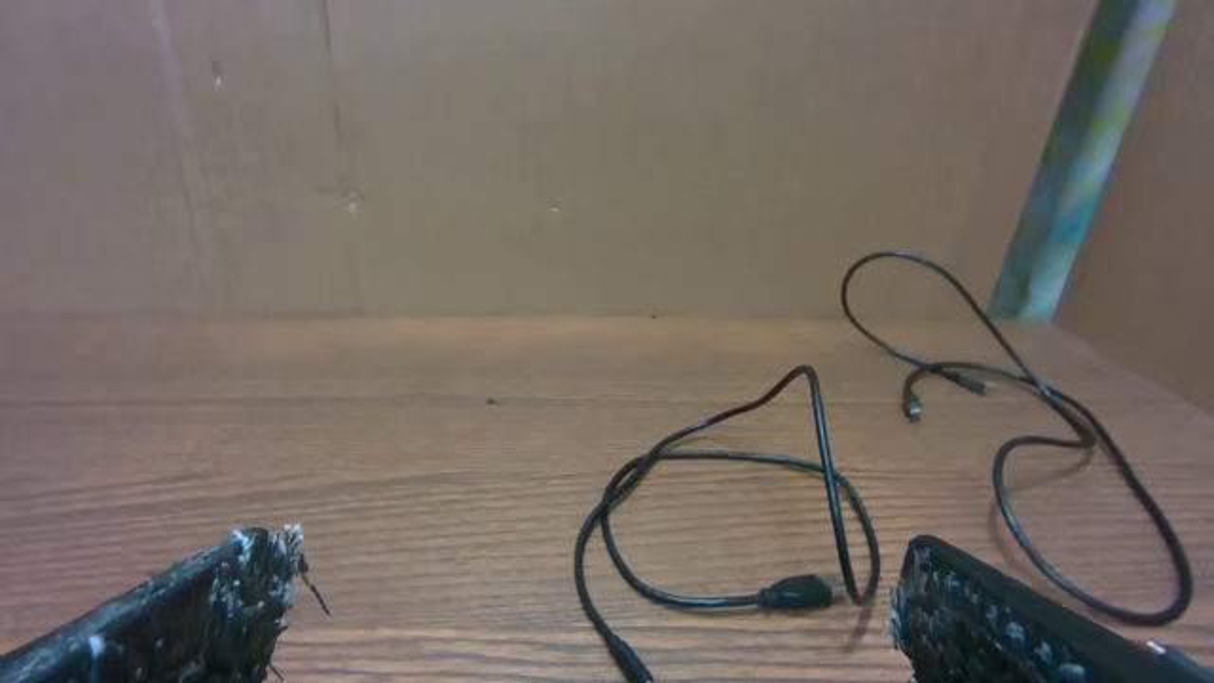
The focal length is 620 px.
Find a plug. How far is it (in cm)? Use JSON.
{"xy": [799, 590], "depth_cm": 31.0}
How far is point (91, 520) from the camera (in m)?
0.35
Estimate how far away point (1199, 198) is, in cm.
51.7
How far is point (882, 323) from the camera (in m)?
0.64
